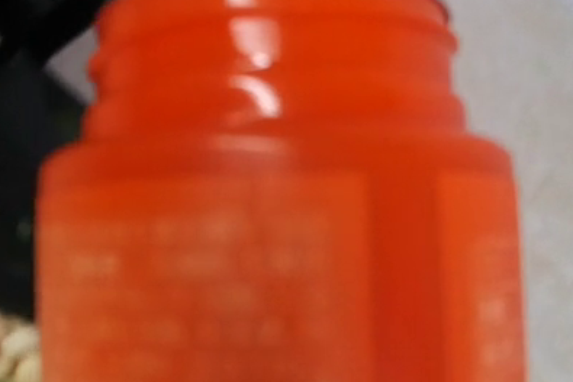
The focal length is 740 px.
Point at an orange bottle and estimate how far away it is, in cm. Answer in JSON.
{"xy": [280, 247], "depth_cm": 5.6}
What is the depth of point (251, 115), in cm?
6.2
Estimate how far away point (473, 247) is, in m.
0.06
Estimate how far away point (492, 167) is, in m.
0.07
